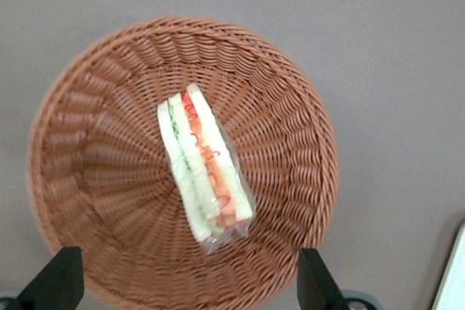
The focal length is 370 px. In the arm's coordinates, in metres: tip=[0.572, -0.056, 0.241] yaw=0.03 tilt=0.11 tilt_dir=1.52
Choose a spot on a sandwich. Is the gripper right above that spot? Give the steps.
Sandwich: pixel (203, 171)
Going straight down, the gripper lands at: (202, 197)
Error right in the picture ≈ 0.002 m
Error up in the picture ≈ 0.018 m
Picture right, in the arm's axes = (cos(yaw), sin(yaw)) = (cos(0.03), sin(0.03)) = (1.000, 0.030)
Picture up, in the arm's axes = (-sin(yaw), cos(yaw)) = (-0.030, 1.000)
Move = error right * picture right + error up * picture up = 0.002 * (1.000, 0.030) + 0.018 * (-0.030, 1.000) = (0.001, 0.018) m
Target = tip + move = (0.572, -0.056) + (0.001, 0.018) = (0.573, -0.038) m
Distance to move = sqrt(0.001^2 + 0.018^2) = 0.018 m
Lined up (within 0.02 m)? 0.018 < 0.02, so yes
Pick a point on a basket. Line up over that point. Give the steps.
Basket: pixel (104, 179)
Going straight down, the gripper lands at: (202, 197)
Error right in the picture ≈ -0.106 m
Error up in the picture ≈ -0.003 m
Picture right, in the arm's axes = (cos(yaw), sin(yaw)) = (cos(0.03), sin(0.03)) = (1.000, 0.030)
Picture up, in the arm's axes = (-sin(yaw), cos(yaw)) = (-0.030, 1.000)
Move = error right * picture right + error up * picture up = -0.106 * (1.000, 0.030) + (-0.003) * (-0.030, 1.000) = (-0.106, -0.006) m
Target = tip + move = (0.572, -0.056) + (-0.106, -0.006) = (0.466, -0.062) m
Distance to move = sqrt((-0.106)^2 + (-0.006)^2) = 0.106 m
Lined up before moving (within 0.02 m)? 0.106 >= 0.02, so no
